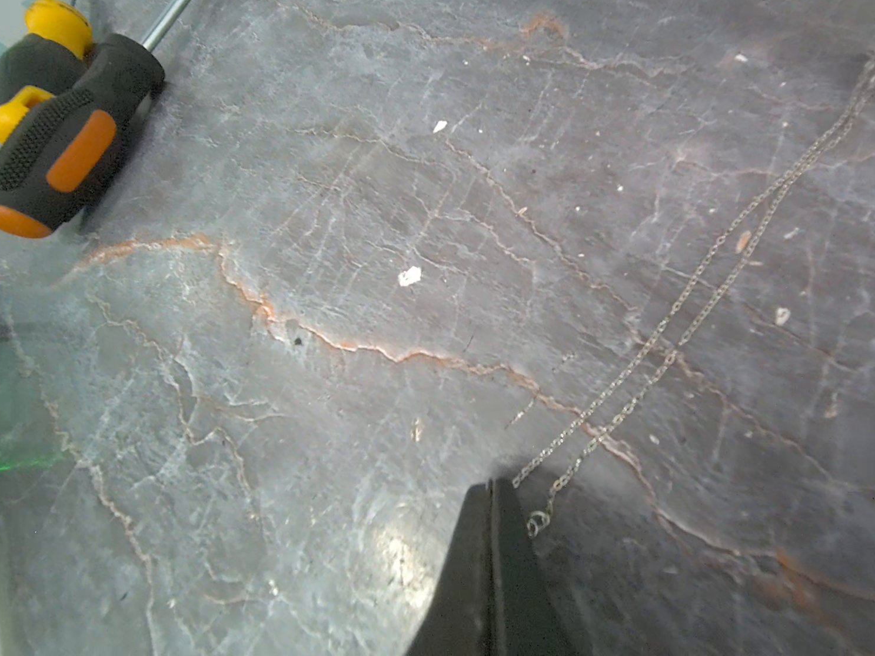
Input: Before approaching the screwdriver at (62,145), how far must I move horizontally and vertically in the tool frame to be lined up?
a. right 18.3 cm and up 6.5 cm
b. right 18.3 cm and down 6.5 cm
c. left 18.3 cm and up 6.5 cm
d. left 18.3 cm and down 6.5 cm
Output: c
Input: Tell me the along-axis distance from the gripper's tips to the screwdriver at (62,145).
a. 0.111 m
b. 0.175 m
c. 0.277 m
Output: a
